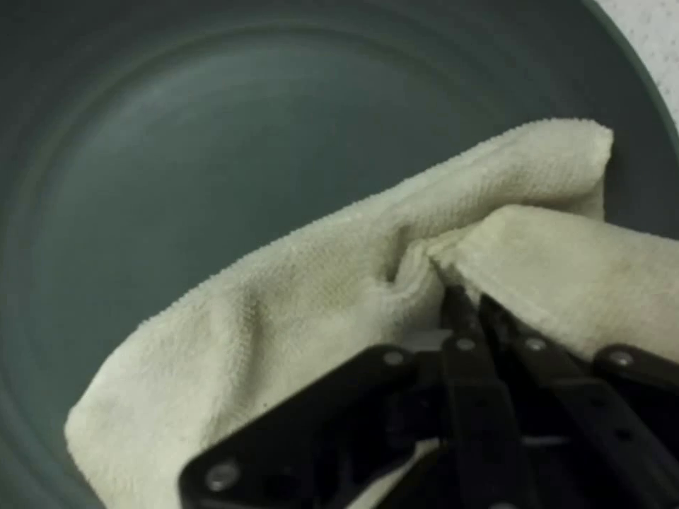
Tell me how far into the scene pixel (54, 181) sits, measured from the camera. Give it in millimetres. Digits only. 174
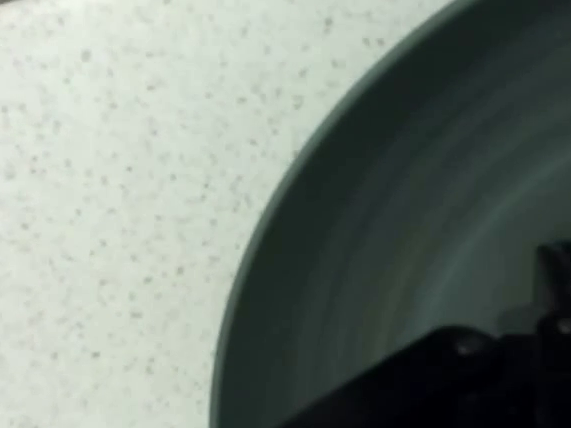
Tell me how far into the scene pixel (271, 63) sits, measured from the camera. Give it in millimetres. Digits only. 184
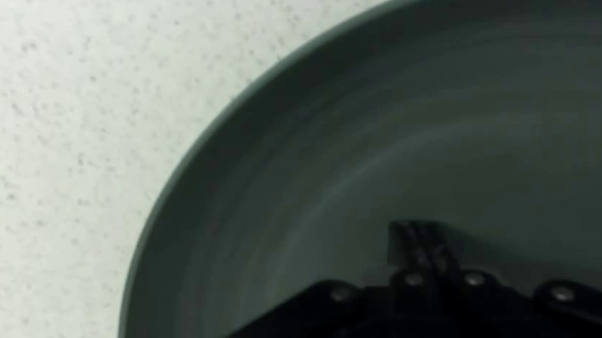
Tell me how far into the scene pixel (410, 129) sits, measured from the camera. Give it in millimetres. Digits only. 168
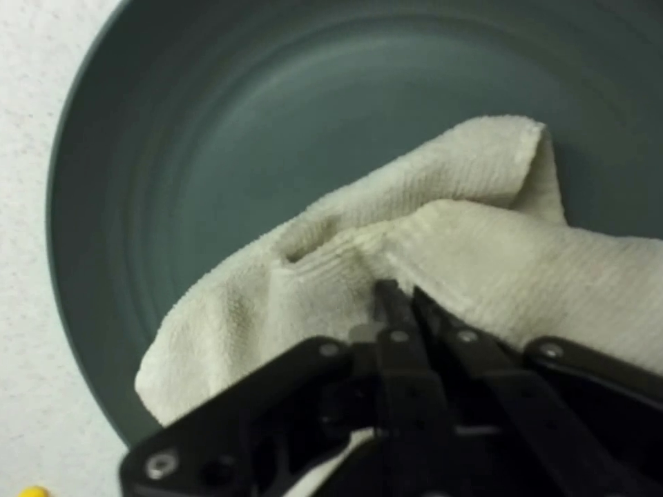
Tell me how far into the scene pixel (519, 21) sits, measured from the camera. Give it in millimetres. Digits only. 160
